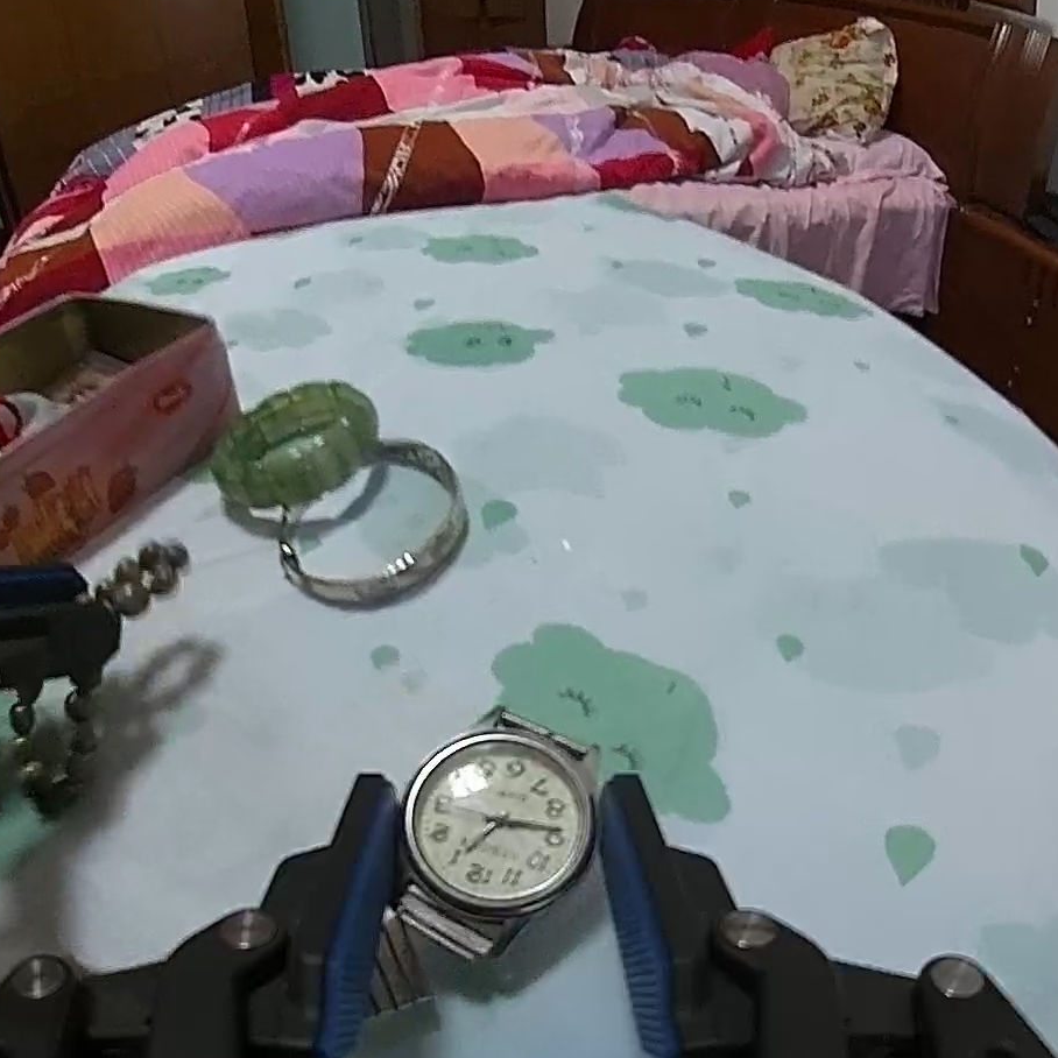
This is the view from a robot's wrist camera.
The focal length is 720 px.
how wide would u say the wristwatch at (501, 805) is It measures about 3.3 cm.
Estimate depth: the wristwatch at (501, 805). Close to 12.2 cm.
